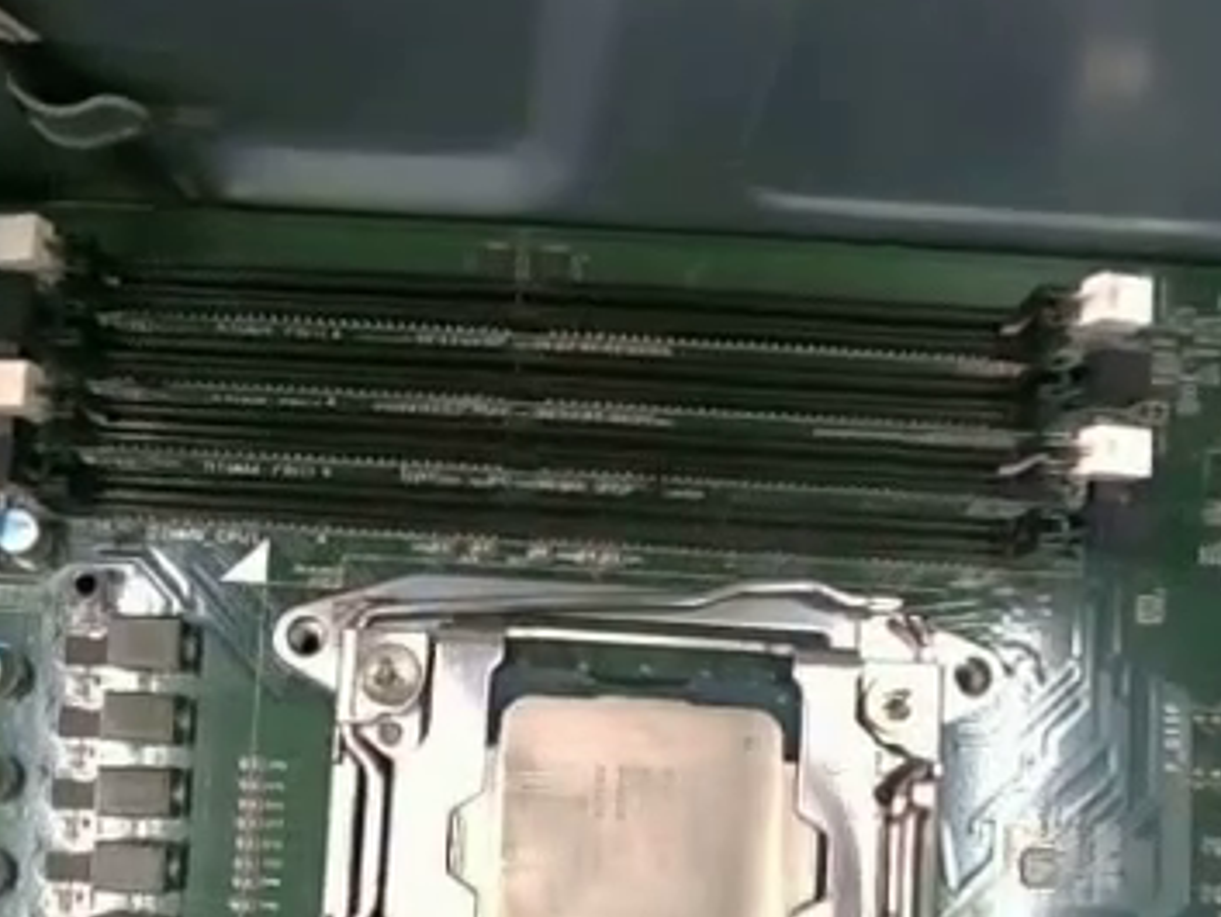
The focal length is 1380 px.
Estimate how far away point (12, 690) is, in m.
0.193
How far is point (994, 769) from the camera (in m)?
0.192
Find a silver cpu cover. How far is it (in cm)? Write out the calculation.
Position in the image: (624, 904)
Endpoints: (331, 851), (932, 867)
Apparent span = sqrt((932 - 331)^2 + (867 - 851)^2) = 601 px
Real span: about 8.2 cm
Distance = focal length * real span / apparent span = 1380 * 8.2 / 601 = 18.8 cm
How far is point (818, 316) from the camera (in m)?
0.196
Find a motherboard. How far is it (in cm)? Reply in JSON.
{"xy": [157, 721], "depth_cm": 18.8}
